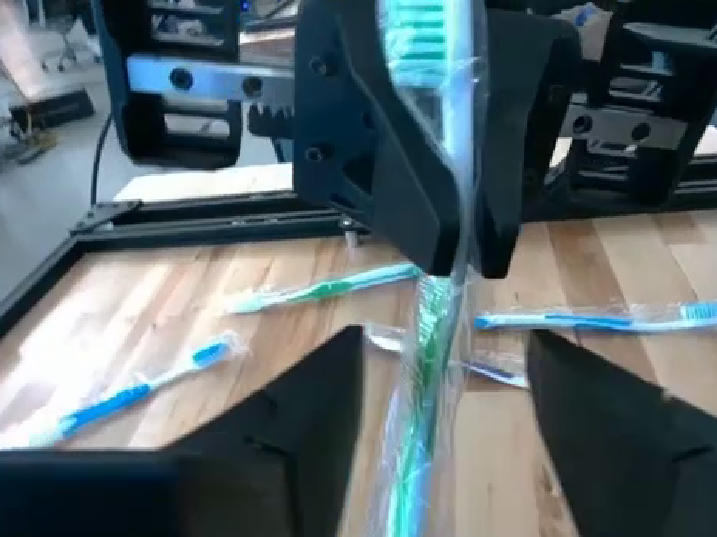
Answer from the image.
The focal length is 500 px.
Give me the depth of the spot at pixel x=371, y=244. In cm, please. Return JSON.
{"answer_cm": 48.7}
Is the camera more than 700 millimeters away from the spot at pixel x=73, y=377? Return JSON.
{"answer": false}
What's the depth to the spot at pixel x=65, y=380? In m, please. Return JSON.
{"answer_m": 0.416}
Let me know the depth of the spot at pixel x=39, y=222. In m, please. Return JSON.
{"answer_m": 2.699}
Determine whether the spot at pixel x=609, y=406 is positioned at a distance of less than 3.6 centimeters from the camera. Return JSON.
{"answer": false}
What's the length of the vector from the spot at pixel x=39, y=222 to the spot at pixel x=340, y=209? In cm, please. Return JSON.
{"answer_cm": 303.1}
